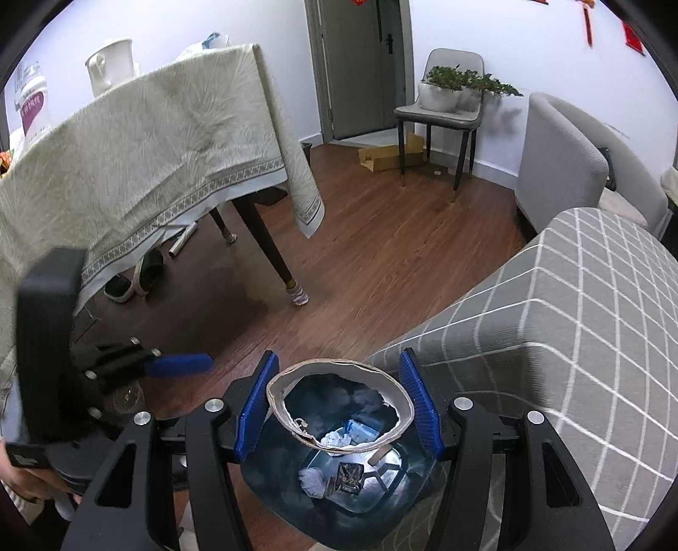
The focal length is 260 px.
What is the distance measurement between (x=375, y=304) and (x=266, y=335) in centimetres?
34.3

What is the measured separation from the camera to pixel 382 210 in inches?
45.43

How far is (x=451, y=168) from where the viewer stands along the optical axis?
145.6 cm

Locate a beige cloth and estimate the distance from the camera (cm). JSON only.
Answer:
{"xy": [139, 144], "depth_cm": 25.4}

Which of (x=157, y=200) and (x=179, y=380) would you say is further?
(x=179, y=380)

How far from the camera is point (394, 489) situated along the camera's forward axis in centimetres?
41.3

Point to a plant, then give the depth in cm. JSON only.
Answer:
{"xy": [445, 97], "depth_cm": 93.3}

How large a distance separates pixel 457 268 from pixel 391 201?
51.3cm

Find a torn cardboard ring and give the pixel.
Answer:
[399, 404]

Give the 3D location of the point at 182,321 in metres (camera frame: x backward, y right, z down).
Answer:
(-0.809, -0.561, 0.130)

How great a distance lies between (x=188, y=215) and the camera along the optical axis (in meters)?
0.38

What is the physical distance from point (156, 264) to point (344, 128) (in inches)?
76.41

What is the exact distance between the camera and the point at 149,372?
0.15 metres

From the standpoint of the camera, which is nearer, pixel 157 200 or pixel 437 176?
pixel 157 200

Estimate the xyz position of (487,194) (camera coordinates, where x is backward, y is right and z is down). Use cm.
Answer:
(-121.5, 83.5, -50.8)

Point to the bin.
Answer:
[279,487]

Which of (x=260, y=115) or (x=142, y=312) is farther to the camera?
(x=142, y=312)

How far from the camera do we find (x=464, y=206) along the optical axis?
3.724 feet

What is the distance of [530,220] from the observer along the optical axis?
831mm

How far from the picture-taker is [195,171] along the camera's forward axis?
351 mm

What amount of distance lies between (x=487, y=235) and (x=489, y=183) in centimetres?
58.8
